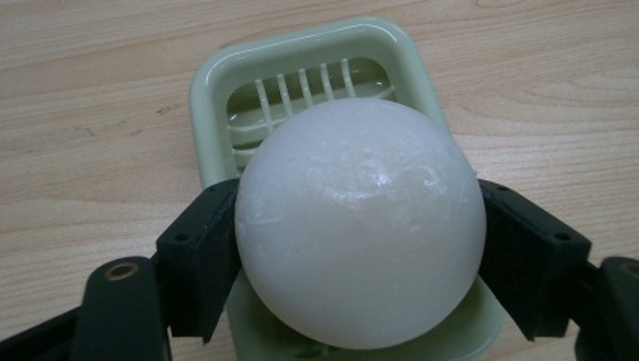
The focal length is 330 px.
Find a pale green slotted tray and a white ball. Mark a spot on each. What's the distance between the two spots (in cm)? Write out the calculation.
Pale green slotted tray: pixel (351, 57), depth: about 12.8 cm
White ball: pixel (360, 217), depth: about 6.9 cm
Difference in the image plane: about 5.6 cm
Depth difference = 12.8 - 6.9 = 5.9 cm
Distance = sqrt(difference in the image plane^2 + depth difference^2) = sqrt(5.6^2 + 5.9^2) = 8.1 cm
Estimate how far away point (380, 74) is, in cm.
13.1
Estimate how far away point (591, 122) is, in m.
0.146
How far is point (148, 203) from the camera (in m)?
0.139
